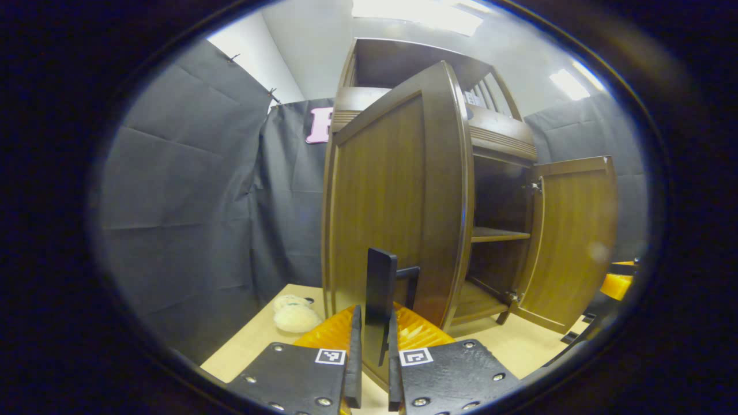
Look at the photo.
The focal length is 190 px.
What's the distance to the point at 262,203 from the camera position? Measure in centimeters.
It's 105.2 centimeters away.
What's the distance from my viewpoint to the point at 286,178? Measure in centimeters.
Approximately 107.5 centimeters.
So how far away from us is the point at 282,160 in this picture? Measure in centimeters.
It's about 107.2 centimeters away.
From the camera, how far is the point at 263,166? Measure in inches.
Close to 41.4 inches.
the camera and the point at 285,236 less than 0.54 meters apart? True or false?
False
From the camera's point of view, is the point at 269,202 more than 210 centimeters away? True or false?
False
